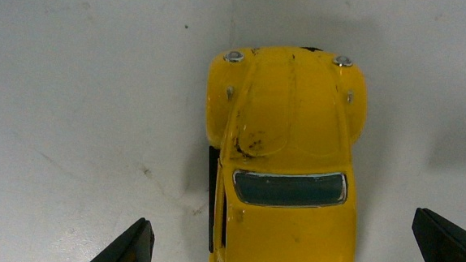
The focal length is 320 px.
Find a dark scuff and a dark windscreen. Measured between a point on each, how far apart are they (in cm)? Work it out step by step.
Dark scuff: at (248, 145), depth ≈ 8.2 cm
Dark windscreen: at (288, 189), depth ≈ 8.1 cm
Offset across the image ≈ 1.5 cm
Depth offset = 8.2 - 8.1 = 0.1 cm
Straight-line distance = sqrt(offset across the image^2 + depth offset^2) = sqrt(1.5^2 + 0.1^2) = 1.5 cm
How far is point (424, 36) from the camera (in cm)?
11.1
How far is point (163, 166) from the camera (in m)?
0.11
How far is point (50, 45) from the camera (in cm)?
10.1
